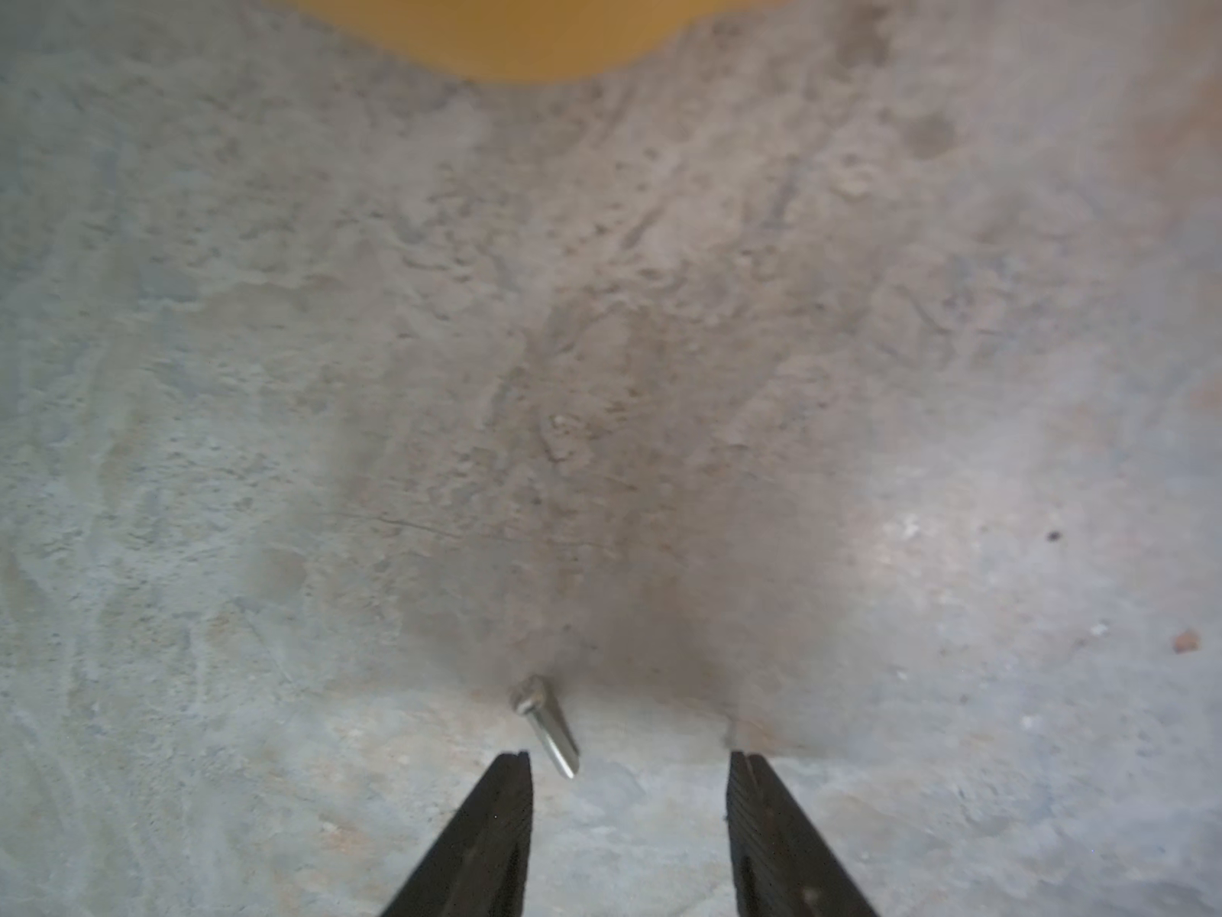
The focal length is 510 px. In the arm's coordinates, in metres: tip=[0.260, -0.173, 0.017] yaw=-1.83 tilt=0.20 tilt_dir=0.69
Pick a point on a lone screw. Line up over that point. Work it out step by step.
Lone screw: at (551, 727)
Where the gripper would land: (642, 731)
Gap right in the picture ≈ -0.019 m
Gap up in the picture ≈ -0.003 m
Picture right, in the arm's axes = (cos(yaw), sin(yaw)) = (cos(-1.83), sin(-1.83)) = (-0.256, -0.967)
Picture up, in the arm's axes = (-sin(yaw), cos(yaw)) = (0.967, -0.256)
Move = gap right · picture right + gap up · picture up = -0.019 · (-0.256, -0.967) + (-0.003) · (0.967, -0.256) = (0.002, 0.019) m
New position = tip + move = (0.260, -0.173) + (0.002, 0.019) = (0.262, -0.154) m
Length of the move = √(0.002² + 0.019²) = 0.019 m
Lined up before moving (within 0.02 m)? 0.019 < 0.02, so yes
